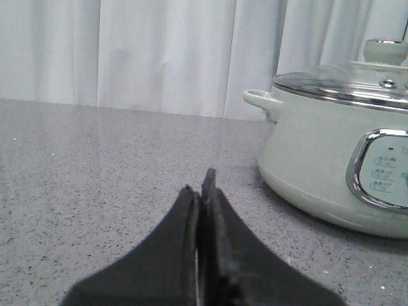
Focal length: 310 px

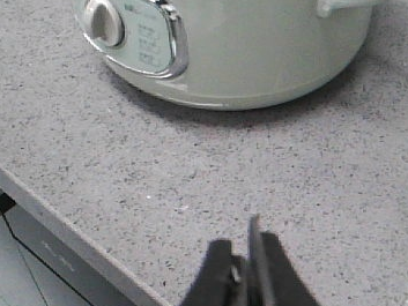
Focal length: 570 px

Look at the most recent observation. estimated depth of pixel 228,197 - 40.4 centimeters
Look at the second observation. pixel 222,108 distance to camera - 43.2 centimeters
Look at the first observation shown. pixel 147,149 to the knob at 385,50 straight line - 35.5 centimeters
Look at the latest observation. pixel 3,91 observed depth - 48.0 centimeters
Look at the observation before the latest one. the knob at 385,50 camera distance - 34.8 centimeters
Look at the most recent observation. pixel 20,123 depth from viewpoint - 45.5 centimeters
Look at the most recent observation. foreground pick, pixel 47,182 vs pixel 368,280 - Pixel 368,280
